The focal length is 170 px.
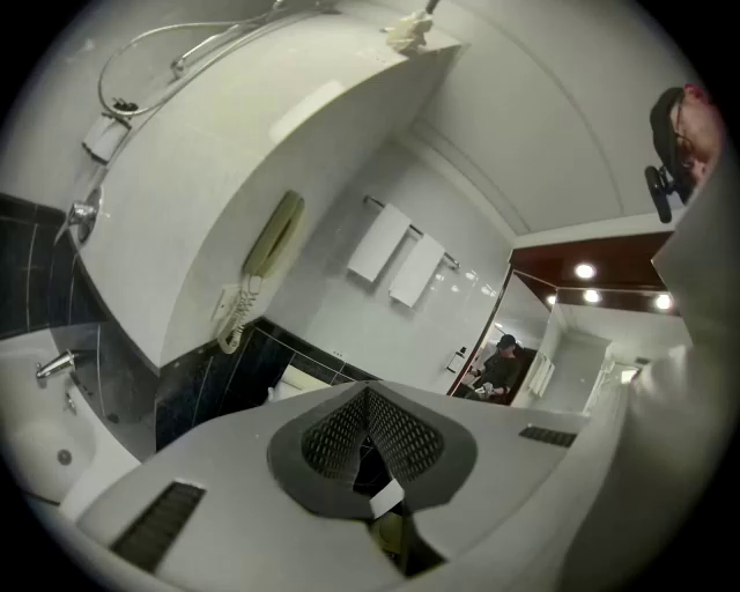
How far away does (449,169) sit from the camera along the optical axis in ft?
2.793

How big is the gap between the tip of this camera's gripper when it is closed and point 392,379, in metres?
0.902

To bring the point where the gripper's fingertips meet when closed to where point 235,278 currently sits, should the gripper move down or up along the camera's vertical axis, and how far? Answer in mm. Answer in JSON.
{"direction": "up", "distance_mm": 88}

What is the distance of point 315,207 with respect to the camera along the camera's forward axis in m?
0.586

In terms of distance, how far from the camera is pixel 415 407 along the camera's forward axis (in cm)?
7.4

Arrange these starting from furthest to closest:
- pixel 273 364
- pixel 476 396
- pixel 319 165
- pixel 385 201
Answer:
pixel 476 396, pixel 385 201, pixel 273 364, pixel 319 165

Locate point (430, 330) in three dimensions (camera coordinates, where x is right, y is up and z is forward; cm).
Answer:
(35.3, -20.4, 92.3)

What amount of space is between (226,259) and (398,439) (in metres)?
0.377

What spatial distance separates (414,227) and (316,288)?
55.5 cm

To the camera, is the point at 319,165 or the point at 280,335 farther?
the point at 280,335

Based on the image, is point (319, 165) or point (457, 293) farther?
point (457, 293)

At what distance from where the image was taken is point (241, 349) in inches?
27.88

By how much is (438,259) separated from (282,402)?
0.870 m

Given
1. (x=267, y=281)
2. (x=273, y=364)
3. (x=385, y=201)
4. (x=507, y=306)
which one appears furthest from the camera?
(x=507, y=306)

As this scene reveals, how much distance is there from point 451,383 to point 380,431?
3.795 feet

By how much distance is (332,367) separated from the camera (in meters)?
0.823

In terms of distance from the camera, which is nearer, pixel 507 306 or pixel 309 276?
pixel 309 276

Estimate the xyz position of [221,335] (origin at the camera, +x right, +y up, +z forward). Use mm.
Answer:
(-375, -110, 369)

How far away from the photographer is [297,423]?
2.37 inches

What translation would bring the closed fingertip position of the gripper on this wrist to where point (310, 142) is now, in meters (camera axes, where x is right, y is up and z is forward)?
(-0.123, 0.362, 0.173)

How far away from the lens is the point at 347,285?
2.677 feet

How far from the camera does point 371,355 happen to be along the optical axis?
86.1 centimetres

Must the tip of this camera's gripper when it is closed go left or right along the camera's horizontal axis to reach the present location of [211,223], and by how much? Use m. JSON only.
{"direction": "left", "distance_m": 0.238}

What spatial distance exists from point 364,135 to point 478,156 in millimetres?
620

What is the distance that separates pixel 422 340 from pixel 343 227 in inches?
28.29

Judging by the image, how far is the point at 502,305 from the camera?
101.0 centimetres

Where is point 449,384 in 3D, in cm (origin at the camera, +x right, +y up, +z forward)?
(52.4, -58.2, 97.9)
